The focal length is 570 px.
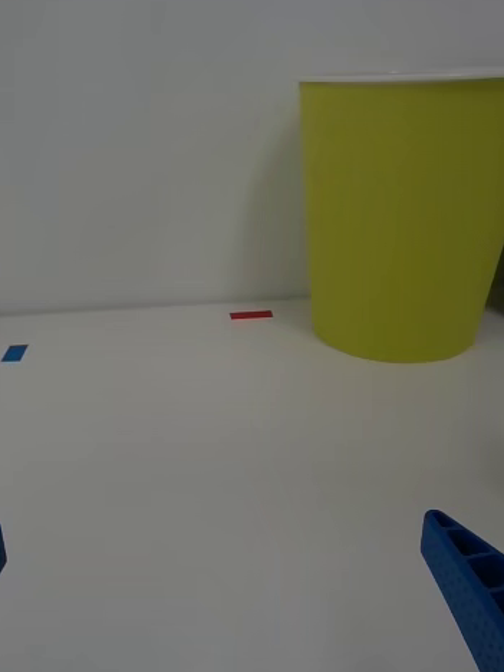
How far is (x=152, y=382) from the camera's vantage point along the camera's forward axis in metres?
0.48

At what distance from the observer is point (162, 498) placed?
0.34 m

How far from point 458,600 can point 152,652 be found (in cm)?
17.7

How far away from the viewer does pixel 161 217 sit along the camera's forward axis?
23.61 inches

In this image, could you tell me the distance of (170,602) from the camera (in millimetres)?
269

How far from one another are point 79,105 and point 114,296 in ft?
0.65

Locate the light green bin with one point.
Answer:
(414, 213)

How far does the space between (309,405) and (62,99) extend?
1.223 ft

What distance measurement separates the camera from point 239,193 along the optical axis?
598 millimetres

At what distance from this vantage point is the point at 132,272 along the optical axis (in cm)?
62.2

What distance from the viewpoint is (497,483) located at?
1.180 ft

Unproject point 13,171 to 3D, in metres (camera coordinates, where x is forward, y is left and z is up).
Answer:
(0.564, 0.240, 0.166)

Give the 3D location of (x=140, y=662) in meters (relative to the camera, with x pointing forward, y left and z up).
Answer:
(0.237, 0.049, -0.144)

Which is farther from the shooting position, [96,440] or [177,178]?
[177,178]

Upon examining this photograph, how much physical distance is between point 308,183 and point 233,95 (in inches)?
5.19

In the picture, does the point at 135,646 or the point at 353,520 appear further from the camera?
the point at 353,520

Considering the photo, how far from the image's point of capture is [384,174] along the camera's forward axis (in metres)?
0.44

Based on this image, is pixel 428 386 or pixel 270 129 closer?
pixel 428 386
